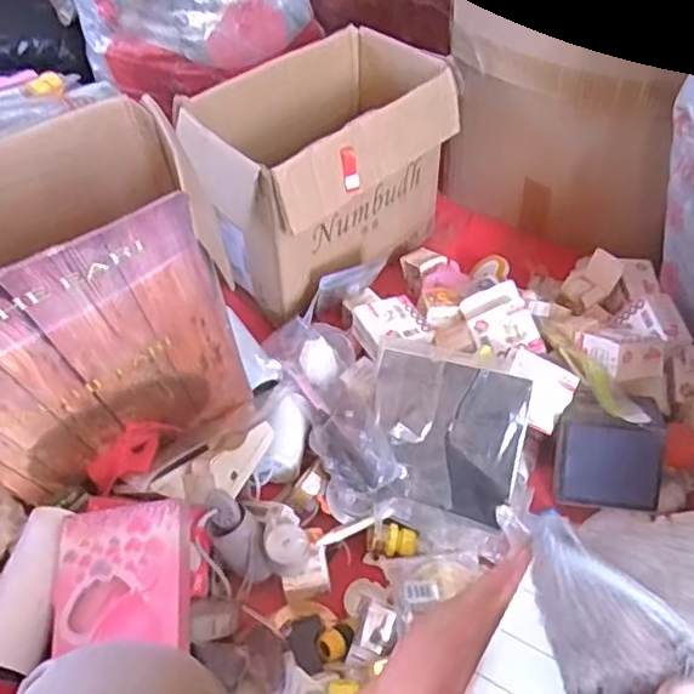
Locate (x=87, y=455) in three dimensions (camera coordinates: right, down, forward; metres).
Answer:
(-0.308, 0.129, 0.819)

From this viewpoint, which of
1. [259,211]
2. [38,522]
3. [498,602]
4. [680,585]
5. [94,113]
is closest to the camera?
[680,585]

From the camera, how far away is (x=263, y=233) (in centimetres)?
95.0

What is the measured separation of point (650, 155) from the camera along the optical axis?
976 mm

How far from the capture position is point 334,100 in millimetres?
1172

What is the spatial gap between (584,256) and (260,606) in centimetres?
79.1

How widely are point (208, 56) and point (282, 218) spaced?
0.46 metres

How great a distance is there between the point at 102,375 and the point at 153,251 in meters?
0.16

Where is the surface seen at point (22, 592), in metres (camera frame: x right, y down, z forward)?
(-0.360, 0.272, 0.765)

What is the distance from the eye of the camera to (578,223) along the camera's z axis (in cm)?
116.0

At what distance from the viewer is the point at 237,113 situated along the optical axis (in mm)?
1024

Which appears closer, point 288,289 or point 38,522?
point 38,522

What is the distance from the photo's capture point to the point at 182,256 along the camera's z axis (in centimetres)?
62.3

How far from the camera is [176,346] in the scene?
0.72 meters

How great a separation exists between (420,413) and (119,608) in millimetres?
407

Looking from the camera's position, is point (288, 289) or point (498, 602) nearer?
point (498, 602)

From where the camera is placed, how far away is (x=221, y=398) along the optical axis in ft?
2.89

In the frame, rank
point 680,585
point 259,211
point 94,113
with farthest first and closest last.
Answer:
point 259,211
point 94,113
point 680,585

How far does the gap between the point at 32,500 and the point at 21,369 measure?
0.32 m

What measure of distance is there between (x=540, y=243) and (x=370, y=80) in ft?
1.38

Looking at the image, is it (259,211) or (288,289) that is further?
(288,289)

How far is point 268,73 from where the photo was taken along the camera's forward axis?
40.86 inches

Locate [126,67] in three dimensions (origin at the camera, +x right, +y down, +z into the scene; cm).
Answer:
(-38.9, -49.3, 121.7)
